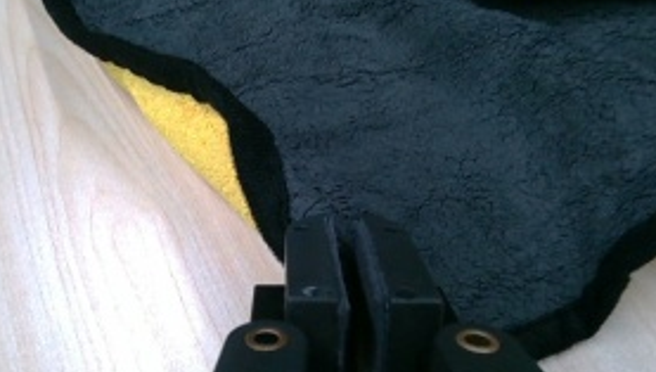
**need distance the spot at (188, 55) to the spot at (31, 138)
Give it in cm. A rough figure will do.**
I get 6 cm.

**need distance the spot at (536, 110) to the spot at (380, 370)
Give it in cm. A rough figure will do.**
I get 11 cm.

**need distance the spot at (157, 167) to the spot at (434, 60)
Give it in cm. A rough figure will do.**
I get 10 cm.

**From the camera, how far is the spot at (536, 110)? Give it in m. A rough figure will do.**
Its depth is about 0.16 m.

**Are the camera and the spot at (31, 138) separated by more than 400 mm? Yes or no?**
No

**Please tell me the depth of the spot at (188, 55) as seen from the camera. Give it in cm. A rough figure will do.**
Roughly 18 cm from the viewpoint.

